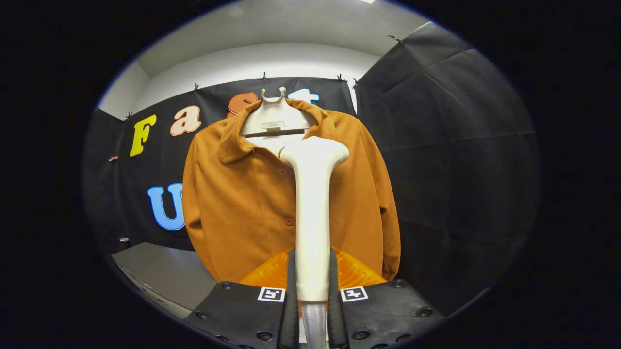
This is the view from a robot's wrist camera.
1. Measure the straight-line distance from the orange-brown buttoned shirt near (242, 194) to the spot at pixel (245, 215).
Looks like 0.044 m.
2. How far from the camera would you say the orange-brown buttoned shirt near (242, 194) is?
Roughly 0.261 m.
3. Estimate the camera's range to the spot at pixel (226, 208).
0.251 m or so.
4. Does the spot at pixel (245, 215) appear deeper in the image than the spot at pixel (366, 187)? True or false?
False.
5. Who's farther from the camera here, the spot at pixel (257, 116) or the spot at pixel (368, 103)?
I think the spot at pixel (368, 103).
